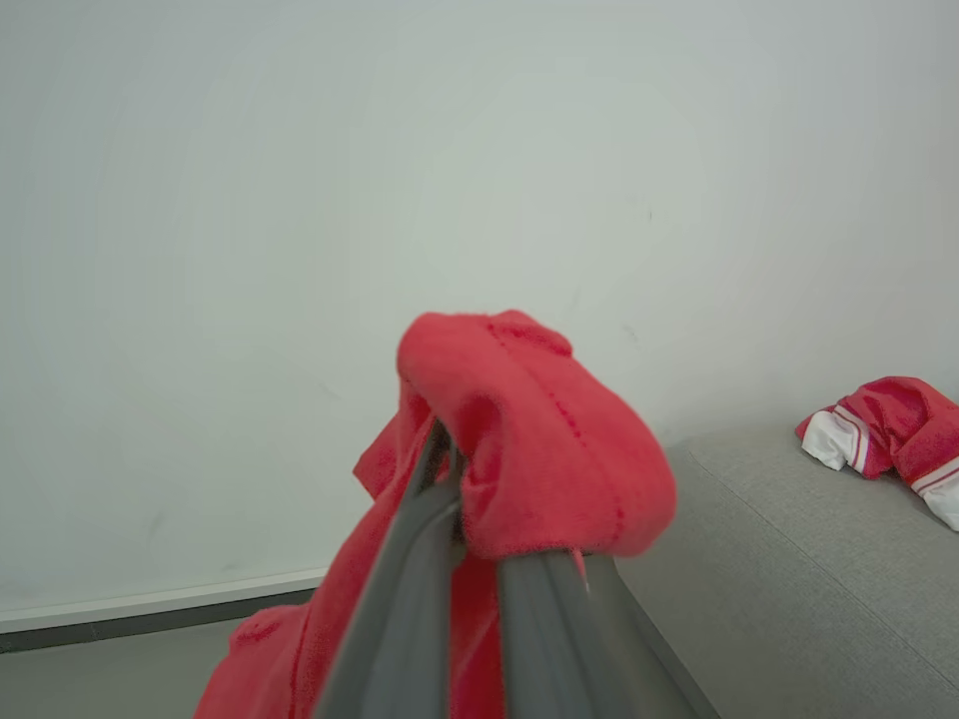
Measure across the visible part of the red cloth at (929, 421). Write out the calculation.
True size ≈ 11.8 cm
Opposite edges: (913, 378), (951, 476)
Size in pixels = √((951 − 913)² + (476 − 378)²) = 105 px
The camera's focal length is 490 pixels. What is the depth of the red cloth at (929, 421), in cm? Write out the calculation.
Distance from the camera = focal length × true size ÷ size in pixels = 490 × 11.8 ÷ 105 = 55.1 cm
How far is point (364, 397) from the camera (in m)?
0.620
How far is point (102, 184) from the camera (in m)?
0.440
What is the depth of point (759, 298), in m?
0.752
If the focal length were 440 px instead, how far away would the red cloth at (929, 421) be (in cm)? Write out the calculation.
Distance from the camera = focal length × true size ÷ size in pixels = 440 × 11.8 ÷ 105 = 49.4 cm
